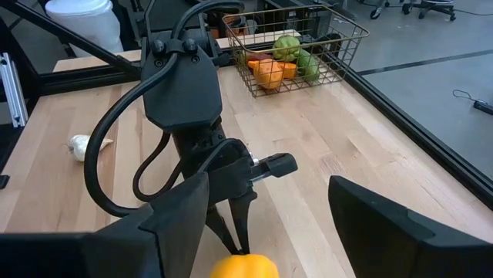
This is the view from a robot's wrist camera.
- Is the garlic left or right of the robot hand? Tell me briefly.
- That's left.
